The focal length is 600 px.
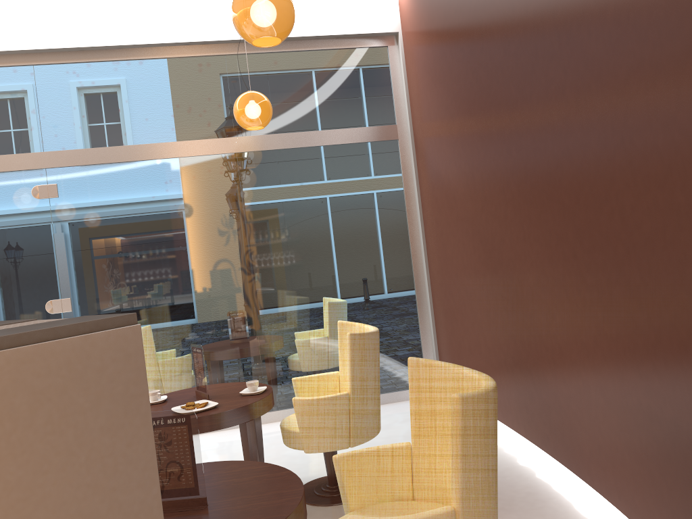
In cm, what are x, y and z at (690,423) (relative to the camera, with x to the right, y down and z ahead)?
(123, 58, 213)

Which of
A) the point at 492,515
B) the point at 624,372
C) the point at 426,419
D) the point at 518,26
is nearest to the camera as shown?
the point at 492,515

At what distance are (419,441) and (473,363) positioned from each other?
8.42ft

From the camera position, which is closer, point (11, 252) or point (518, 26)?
point (518, 26)

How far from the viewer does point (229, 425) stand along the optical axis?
333 centimetres

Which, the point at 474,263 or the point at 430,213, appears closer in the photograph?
the point at 474,263

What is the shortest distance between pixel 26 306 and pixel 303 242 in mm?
2451

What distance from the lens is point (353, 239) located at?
5.68 metres

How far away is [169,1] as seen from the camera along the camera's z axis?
209 inches

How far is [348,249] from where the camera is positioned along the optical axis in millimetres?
5667

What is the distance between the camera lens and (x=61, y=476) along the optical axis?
0.50 m

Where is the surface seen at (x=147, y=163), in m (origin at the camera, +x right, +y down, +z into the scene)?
(-1.77, -0.85, 5.35)

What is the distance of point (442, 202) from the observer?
5.14 meters

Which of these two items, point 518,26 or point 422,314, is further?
point 422,314

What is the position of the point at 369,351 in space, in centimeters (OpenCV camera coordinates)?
(14, 54, 352)

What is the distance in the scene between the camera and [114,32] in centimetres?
522

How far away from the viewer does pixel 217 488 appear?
7.13ft

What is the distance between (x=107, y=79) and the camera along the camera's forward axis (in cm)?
529

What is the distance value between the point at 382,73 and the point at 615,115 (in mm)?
3576

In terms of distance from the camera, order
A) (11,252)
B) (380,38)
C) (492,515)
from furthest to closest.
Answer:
(380,38)
(11,252)
(492,515)

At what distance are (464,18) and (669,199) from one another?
2606mm

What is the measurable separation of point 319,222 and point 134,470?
5.09 metres

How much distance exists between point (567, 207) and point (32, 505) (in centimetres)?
295
